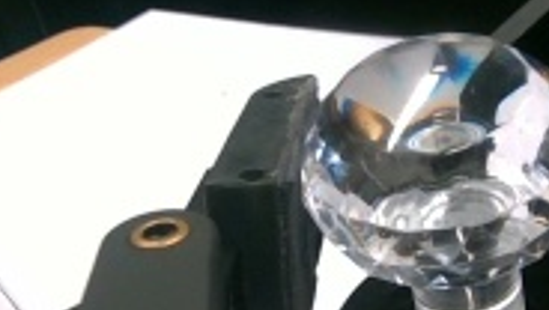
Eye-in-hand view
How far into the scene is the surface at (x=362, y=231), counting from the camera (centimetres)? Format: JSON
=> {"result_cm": 8}
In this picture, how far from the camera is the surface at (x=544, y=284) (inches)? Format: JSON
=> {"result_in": 4}
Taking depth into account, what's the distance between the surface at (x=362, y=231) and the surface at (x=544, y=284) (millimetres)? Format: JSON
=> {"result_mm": 47}
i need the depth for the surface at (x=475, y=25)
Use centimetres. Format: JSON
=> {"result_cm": 104}
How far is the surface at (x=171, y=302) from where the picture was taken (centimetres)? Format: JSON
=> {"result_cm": 7}
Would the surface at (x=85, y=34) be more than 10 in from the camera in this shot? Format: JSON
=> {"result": true}
